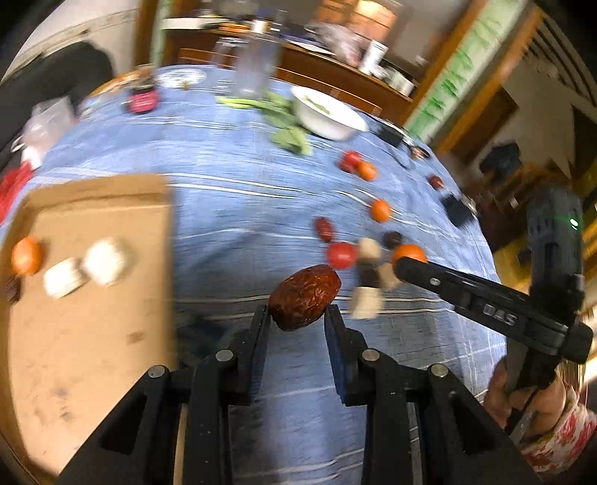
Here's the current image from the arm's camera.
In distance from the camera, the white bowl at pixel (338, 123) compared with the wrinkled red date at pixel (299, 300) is farther.
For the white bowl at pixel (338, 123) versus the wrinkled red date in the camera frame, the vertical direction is up.
